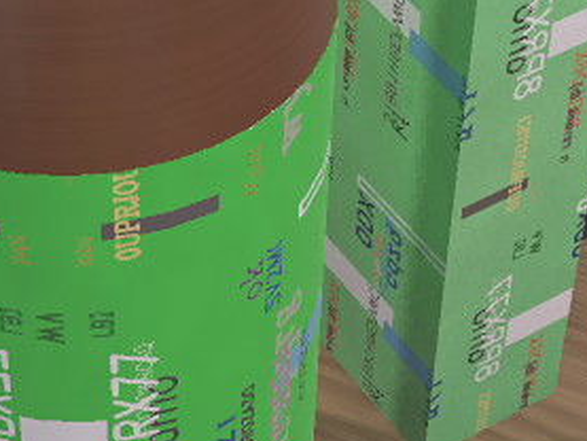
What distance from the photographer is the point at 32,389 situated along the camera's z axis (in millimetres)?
368

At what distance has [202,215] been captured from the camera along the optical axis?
13.61 inches

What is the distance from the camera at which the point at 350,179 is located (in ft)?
1.52

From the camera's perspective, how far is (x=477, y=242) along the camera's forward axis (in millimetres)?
444

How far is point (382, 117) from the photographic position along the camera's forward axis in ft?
1.45
